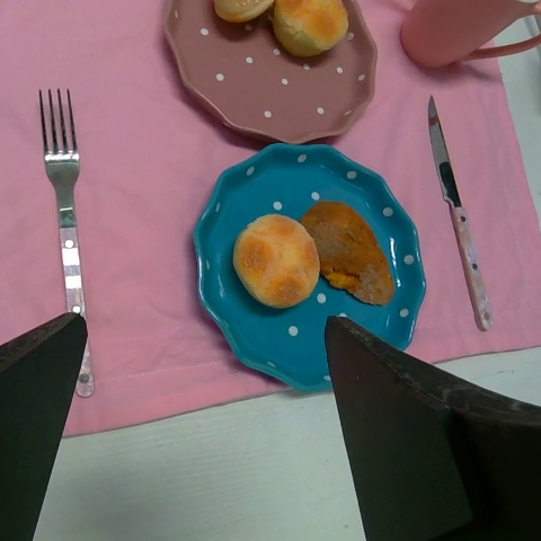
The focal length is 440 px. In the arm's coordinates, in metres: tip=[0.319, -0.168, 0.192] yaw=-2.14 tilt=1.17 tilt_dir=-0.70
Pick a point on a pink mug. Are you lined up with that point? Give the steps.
Pink mug: pixel (444, 33)
Going straight down, the gripper lands at: (136, 359)
Error right in the image ≈ 0.254 m
Error up in the image ≈ 0.297 m
Image right, in the arm's axes = (cos(yaw), sin(yaw)) = (cos(-2.14), sin(-2.14)) = (-0.539, -0.842)
Image up, in the arm's axes = (-sin(yaw), cos(yaw)) = (0.842, -0.539)
Move = error right * image right + error up * image up = 0.254 * (-0.539, -0.842) + 0.297 * (0.842, -0.539) = (0.113, -0.374) m
New position = tip + move = (0.319, -0.168) + (0.113, -0.374) = (0.432, -0.542) m
Distance to move = sqrt(0.113^2 + (-0.374)^2) = 0.391 m
Lined up (within 0.02 m)? 0.391 >= 0.02, so no
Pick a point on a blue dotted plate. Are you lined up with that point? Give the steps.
Blue dotted plate: pixel (284, 179)
Going straight down, the gripper lands at: (136, 359)
Error right in the image ≈ 0.110 m
Error up in the image ≈ 0.149 m
Image right, in the arm's axes = (cos(yaw), sin(yaw)) = (cos(-2.14), sin(-2.14)) = (-0.539, -0.842)
Image up, in the arm's axes = (-sin(yaw), cos(yaw)) = (0.842, -0.539)
Move = error right * image right + error up * image up = 0.110 * (-0.539, -0.842) + 0.149 * (0.842, -0.539) = (0.066, -0.173) m
New position = tip + move = (0.319, -0.168) + (0.066, -0.173) = (0.385, -0.341) m
Distance to move = sqrt(0.066^2 + (-0.173)^2) = 0.185 m
Lined up (within 0.02 m)? 0.185 >= 0.02, so no
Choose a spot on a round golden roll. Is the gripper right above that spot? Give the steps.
Round golden roll: pixel (276, 264)
Going straight down, the gripper lands at: (136, 359)
Error right in the image ≈ 0.086 m
Error up in the image ≈ 0.064 m
Image right, in the arm's axes = (cos(yaw), sin(yaw)) = (cos(-2.14), sin(-2.14)) = (-0.539, -0.842)
Image up, in the arm's axes = (-sin(yaw), cos(yaw)) = (0.842, -0.539)
Move = error right * image right + error up * image up = 0.086 * (-0.539, -0.842) + 0.064 * (0.842, -0.539) = (0.008, -0.107) m
New position = tip + move = (0.319, -0.168) + (0.008, -0.107) = (0.327, -0.275) m
Distance to move = sqrt(0.008^2 + (-0.107)^2) = 0.107 m
Lined up (within 0.02 m)? 0.107 >= 0.02, so no
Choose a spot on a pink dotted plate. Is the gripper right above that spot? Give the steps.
Pink dotted plate: pixel (271, 95)
Going straight down, the gripper lands at: (136, 359)
Error right in the image ≈ 0.099 m
Error up in the image ≈ 0.225 m
Image right, in the arm's axes = (cos(yaw), sin(yaw)) = (cos(-2.14), sin(-2.14)) = (-0.539, -0.842)
Image up, in the arm's axes = (-sin(yaw), cos(yaw)) = (0.842, -0.539)
Move = error right * image right + error up * image up = 0.099 * (-0.539, -0.842) + 0.225 * (0.842, -0.539) = (0.136, -0.205) m
New position = tip + move = (0.319, -0.168) + (0.136, -0.205) = (0.455, -0.373) m
Distance to move = sqrt(0.136^2 + (-0.205)^2) = 0.246 m
Lined up (within 0.02 m)? 0.246 >= 0.02, so no
